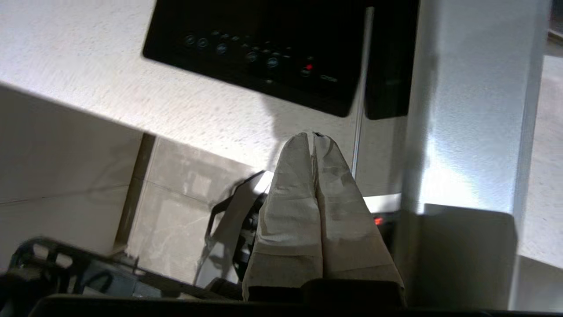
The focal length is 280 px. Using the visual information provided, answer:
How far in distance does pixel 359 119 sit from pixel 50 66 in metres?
0.47

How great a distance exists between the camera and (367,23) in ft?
1.12

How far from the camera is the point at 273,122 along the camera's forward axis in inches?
14.72

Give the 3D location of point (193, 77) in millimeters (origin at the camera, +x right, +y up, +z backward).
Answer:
(-125, 112, -393)

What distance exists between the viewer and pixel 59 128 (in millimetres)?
923

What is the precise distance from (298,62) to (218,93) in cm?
11.6

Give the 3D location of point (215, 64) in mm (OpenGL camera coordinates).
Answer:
(-91, 127, -383)

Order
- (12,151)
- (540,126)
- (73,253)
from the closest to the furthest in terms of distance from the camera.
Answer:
(540,126) < (73,253) < (12,151)

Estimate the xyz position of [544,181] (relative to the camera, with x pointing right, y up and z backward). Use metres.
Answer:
(0.295, -0.026, -0.316)

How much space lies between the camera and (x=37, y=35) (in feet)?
1.44

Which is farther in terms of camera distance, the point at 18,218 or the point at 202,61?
the point at 18,218

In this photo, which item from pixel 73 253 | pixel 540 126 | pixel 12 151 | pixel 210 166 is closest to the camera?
pixel 540 126

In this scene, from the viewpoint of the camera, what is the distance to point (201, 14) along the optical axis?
0.38 metres

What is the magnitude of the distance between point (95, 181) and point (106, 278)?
32.69 inches

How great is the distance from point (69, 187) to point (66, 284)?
0.71 m

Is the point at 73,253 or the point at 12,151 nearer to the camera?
the point at 73,253

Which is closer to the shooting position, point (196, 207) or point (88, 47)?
point (88, 47)

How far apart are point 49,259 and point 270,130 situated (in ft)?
1.47

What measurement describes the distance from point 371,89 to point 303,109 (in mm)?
87

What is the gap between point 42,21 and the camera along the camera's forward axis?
43.7 cm

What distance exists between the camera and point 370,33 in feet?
1.12

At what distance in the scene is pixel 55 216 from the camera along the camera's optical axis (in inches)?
39.88

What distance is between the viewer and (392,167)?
1.130 ft
